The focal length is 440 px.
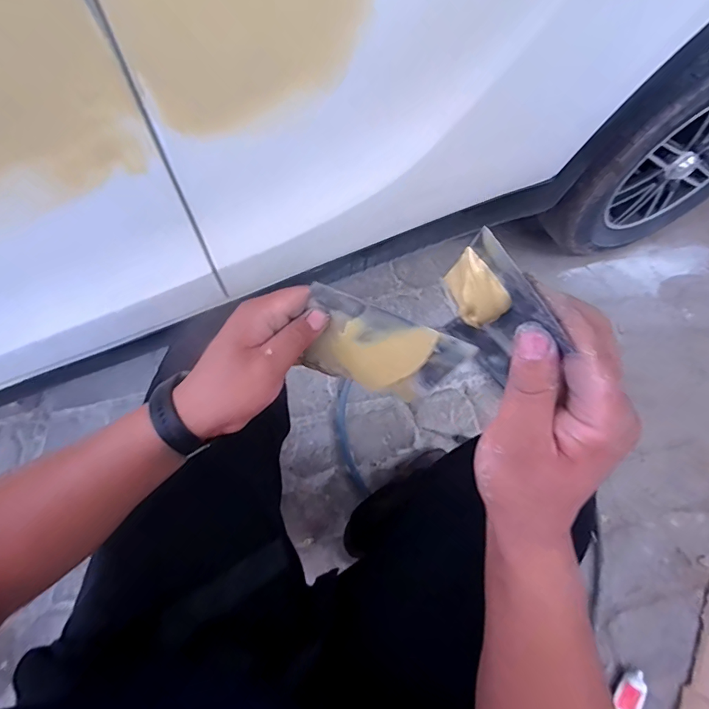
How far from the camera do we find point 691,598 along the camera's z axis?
0.84 metres

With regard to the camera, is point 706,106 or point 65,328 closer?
point 65,328

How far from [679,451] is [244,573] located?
94.3 centimetres

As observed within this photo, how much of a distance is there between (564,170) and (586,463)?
0.71m

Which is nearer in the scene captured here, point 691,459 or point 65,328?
point 65,328

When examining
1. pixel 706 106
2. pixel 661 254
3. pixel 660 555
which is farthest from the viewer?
pixel 661 254

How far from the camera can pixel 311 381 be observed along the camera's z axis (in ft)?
3.30

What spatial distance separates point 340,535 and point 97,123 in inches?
30.11

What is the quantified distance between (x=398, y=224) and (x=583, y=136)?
0.32 metres

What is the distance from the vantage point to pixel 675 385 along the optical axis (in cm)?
102.4

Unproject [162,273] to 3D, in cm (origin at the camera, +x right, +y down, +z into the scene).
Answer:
(-25.9, -10.9, 59.3)

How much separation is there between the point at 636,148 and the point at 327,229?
0.60 m

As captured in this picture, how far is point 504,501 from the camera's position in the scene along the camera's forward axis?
253 millimetres

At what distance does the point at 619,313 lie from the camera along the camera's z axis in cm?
110.3

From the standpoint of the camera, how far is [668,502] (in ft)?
2.96

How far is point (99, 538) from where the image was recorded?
379 millimetres

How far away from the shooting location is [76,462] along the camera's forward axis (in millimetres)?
337

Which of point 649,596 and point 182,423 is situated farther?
point 649,596

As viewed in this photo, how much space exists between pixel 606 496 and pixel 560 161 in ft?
2.20

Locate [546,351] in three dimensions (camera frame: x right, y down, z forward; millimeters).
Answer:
(99, -1, 227)

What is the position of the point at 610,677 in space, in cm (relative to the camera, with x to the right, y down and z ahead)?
(45.3, 57.3, 78.0)

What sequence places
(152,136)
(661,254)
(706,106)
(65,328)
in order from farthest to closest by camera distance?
1. (661,254)
2. (706,106)
3. (65,328)
4. (152,136)

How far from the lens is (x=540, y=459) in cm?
23.5
